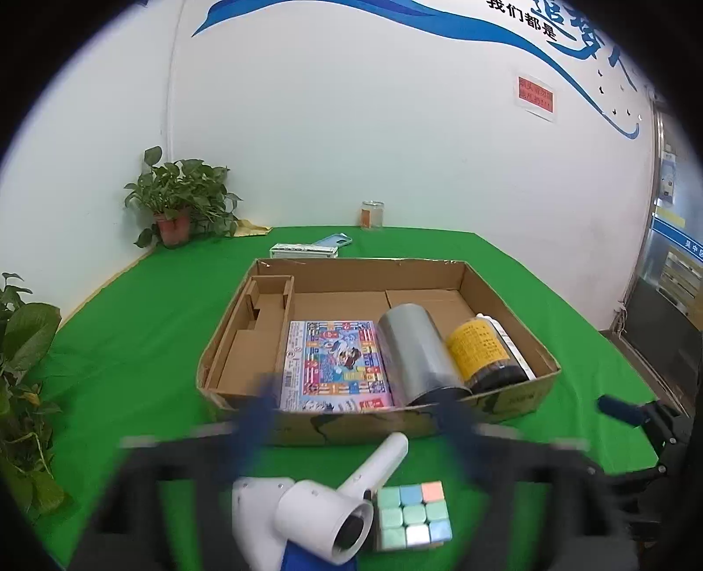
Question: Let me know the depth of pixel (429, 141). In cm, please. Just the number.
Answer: 89

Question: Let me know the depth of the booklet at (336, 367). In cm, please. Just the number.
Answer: 33

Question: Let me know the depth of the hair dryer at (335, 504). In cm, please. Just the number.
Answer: 14

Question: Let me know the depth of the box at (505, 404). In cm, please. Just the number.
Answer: 27

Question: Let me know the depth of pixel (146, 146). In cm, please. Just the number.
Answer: 66

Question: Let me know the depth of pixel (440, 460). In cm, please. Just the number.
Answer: 25

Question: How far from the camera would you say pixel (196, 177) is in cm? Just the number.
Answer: 75

